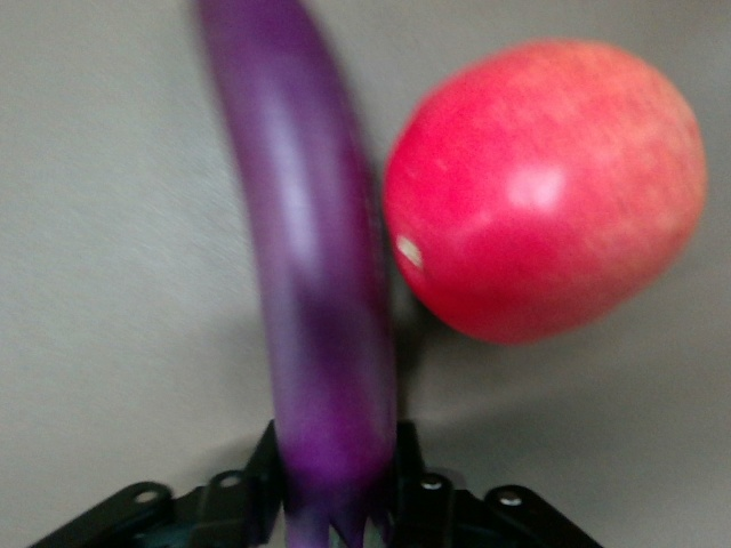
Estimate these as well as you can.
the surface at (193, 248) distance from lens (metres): 0.152
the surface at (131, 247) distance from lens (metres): 0.151
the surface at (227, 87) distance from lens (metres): 0.118
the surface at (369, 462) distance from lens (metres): 0.123
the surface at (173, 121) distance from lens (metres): 0.151
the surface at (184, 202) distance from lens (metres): 0.152
